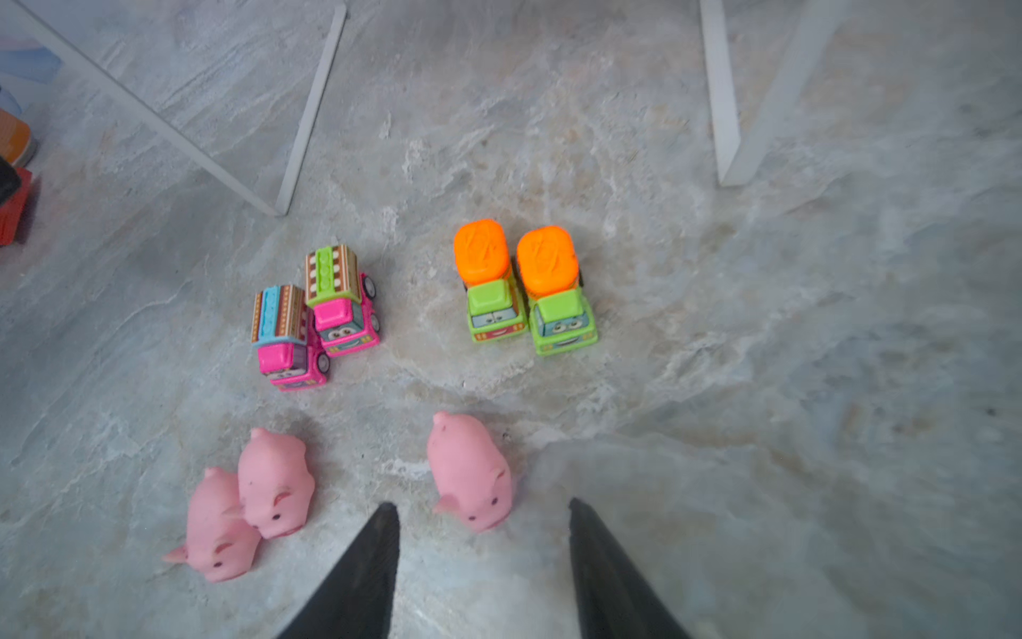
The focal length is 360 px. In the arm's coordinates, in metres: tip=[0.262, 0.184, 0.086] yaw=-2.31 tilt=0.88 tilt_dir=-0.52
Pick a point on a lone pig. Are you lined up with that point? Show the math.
Lone pig: pixel (470, 470)
Going straight down, the gripper lands at: (521, 501)
Gap right in the image: about -0.018 m
Gap up in the image: about 0.012 m
Image right, in the arm's axes = (cos(yaw), sin(yaw)) = (cos(-2.31), sin(-2.31)) = (-0.674, -0.739)
Image up, in the arm's axes = (-sin(yaw), cos(yaw)) = (0.739, -0.674)
Move = gap right * image right + gap up * image up = -0.018 * (-0.674, -0.739) + 0.012 * (0.739, -0.674) = (0.021, 0.005) m
Target = tip + move = (0.262, 0.184) + (0.021, 0.005) = (0.283, 0.189) m
Distance to move = sqrt(0.021^2 + 0.005^2) = 0.022 m
Lined up (within 0.02 m)? 0.022 >= 0.02, so no
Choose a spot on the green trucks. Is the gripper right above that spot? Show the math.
Green trucks: pixel (533, 286)
Going straight down, the gripper lands at: (521, 501)
Gap right in the image: about 0.014 m
Gap up in the image: about 0.083 m
Image right, in the arm's axes = (cos(yaw), sin(yaw)) = (cos(-2.31), sin(-2.31)) = (-0.674, -0.739)
Image up, in the arm's axes = (-sin(yaw), cos(yaw)) = (0.739, -0.674)
Move = gap right * image right + gap up * image up = 0.014 * (-0.674, -0.739) + 0.083 * (0.739, -0.674) = (0.052, -0.066) m
Target = tip + move = (0.262, 0.184) + (0.052, -0.066) = (0.314, 0.118) m
Distance to move = sqrt(0.052^2 + (-0.066)^2) = 0.084 m
Lined up (within 0.02 m)? 0.084 >= 0.02, so no
